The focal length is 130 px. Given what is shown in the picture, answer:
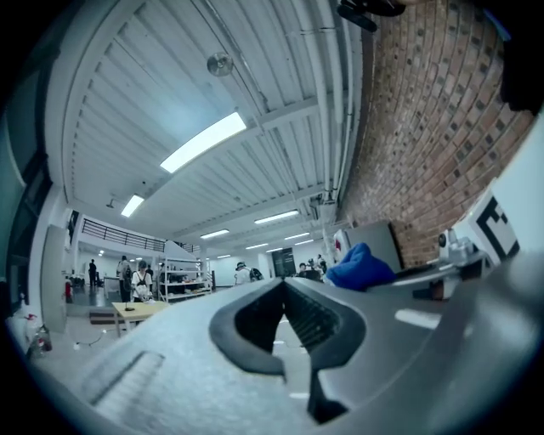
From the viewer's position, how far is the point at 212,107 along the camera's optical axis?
1.036m

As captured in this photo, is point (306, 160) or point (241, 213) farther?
point (241, 213)

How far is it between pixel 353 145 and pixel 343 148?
0.510ft

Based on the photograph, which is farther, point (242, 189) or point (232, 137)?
point (242, 189)

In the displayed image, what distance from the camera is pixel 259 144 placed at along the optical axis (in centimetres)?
164.2

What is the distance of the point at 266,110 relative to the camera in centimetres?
121.7

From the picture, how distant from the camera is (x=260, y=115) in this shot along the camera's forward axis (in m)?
1.247

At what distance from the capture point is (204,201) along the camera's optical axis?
2.692 meters

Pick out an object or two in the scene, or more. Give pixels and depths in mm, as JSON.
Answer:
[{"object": "cloth", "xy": [359, 265], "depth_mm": 117}]

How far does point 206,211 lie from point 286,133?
2.773 m

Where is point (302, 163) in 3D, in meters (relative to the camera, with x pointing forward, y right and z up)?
(2.156, 0.445, 0.926)

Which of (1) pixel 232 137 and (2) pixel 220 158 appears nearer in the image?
(1) pixel 232 137

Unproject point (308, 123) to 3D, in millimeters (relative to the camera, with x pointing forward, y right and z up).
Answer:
(1440, 406, 1210)

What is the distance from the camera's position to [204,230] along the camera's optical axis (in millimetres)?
3797

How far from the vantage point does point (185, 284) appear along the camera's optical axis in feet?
11.375

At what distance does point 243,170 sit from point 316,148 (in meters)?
1.264

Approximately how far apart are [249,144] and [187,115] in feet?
2.853

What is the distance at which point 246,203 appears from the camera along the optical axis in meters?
3.135
